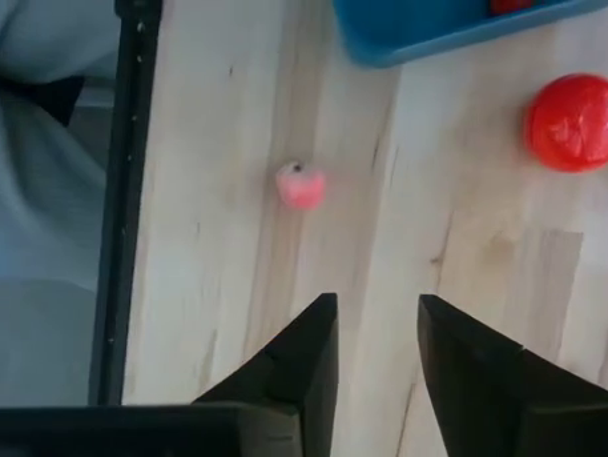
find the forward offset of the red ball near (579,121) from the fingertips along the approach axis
That'd be 0.142 m.
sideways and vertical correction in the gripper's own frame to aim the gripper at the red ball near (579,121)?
To line the gripper up with the red ball near (579,121) in its own frame, it should move 0.113 m right and 0.033 m up.
